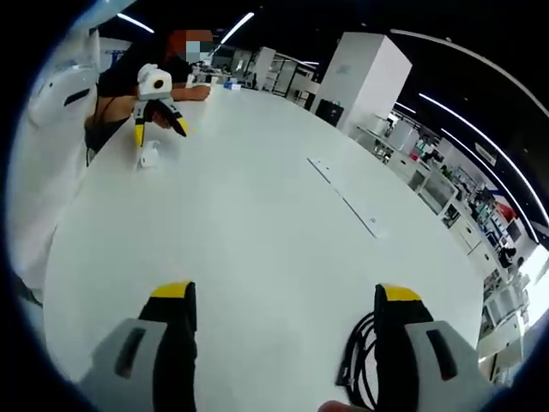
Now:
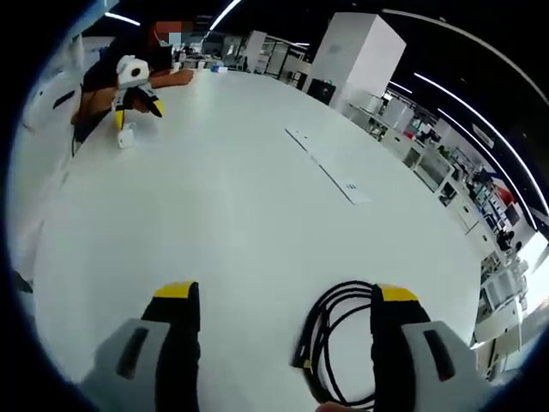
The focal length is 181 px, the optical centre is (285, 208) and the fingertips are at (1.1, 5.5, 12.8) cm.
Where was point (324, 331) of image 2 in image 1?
[361, 354]
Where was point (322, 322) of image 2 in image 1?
[360, 347]
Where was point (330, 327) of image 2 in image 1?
[366, 350]
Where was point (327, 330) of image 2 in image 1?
[363, 353]
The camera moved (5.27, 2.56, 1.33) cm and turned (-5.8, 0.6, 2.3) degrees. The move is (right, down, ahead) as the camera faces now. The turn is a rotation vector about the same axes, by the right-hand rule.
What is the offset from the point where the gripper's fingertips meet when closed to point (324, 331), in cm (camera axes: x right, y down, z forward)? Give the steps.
In image 1: (361, 354)
Lens distortion: too large to triangulate
Depth by eye ≈ 14.1 cm
Right of the camera ≈ 3.8 cm
Down from the camera ≈ 11.7 cm
Offset = (right, down, depth) - fingertips = (3.8, 11.7, 14.1) - (1.1, 5.5, 12.8) = (2.7, 6.2, 1.3) cm
Would the fingertips close on that exact spot? no
